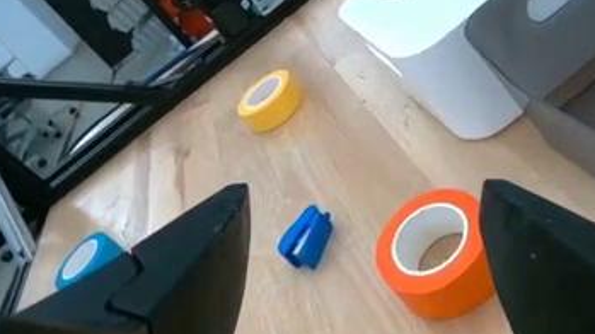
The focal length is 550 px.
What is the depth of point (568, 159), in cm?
28.9
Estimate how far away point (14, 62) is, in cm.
441.4
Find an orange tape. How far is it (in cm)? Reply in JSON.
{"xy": [442, 292], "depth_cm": 25.4}
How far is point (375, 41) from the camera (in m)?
0.339
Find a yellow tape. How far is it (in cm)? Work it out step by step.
Location: (268, 104)
Edges: (246, 122), (296, 80)
Apparent size = √((296 - 246)² + (122 - 80)²) = 65 px
Actual size ≈ 6.1 cm
Depth = focal length · actual size / apparent size = 550 · 6.1 / 65 = 51.6 cm
